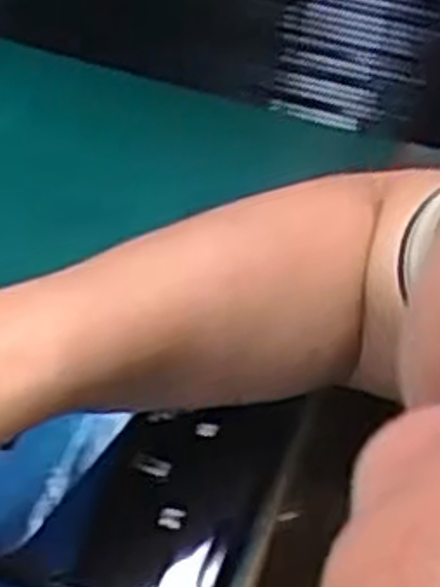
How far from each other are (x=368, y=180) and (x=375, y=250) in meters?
0.045

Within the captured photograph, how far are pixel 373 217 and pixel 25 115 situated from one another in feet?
1.024

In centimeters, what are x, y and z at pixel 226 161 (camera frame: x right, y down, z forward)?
(0.3, -8.2, 70.9)

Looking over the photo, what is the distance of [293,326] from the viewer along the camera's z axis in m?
0.437

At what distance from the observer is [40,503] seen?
553 mm

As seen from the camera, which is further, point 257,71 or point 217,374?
point 257,71

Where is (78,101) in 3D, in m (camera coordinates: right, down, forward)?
(-0.090, -0.123, 0.714)

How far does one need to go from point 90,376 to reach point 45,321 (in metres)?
0.024

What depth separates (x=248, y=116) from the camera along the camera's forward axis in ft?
2.302

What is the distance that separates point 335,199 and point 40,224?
270 mm

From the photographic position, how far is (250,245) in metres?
0.434

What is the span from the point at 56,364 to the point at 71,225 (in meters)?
0.345

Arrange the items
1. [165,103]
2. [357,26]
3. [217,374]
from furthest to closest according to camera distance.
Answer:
[165,103], [357,26], [217,374]

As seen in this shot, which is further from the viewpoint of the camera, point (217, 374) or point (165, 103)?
point (165, 103)

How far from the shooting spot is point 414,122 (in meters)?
0.695

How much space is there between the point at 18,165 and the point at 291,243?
297 mm

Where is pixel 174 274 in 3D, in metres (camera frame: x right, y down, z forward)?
(-0.017, -0.007, 0.411)

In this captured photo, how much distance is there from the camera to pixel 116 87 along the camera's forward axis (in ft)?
2.369

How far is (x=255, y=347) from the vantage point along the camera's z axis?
42.7 cm

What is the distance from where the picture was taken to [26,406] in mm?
353

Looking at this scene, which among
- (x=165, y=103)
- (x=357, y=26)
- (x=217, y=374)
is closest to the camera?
(x=217, y=374)

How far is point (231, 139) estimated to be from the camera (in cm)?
70.4
